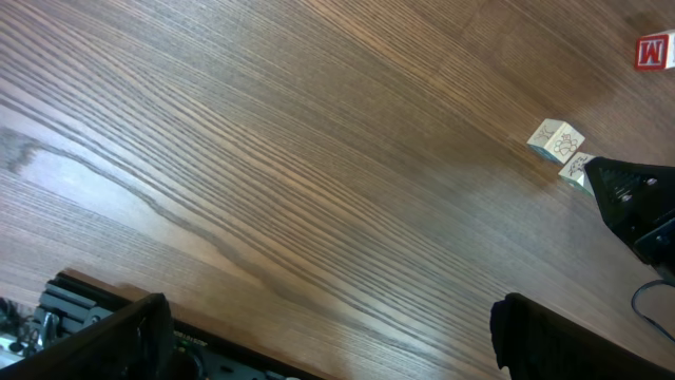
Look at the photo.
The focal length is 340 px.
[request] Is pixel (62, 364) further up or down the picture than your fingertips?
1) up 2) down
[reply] 2)
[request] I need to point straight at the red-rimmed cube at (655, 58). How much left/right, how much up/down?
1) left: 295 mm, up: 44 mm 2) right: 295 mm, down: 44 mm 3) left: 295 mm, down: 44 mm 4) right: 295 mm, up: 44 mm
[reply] 4)
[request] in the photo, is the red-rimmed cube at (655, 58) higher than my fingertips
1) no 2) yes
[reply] 2)
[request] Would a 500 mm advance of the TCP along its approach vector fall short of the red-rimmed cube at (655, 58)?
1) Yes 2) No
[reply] 2)
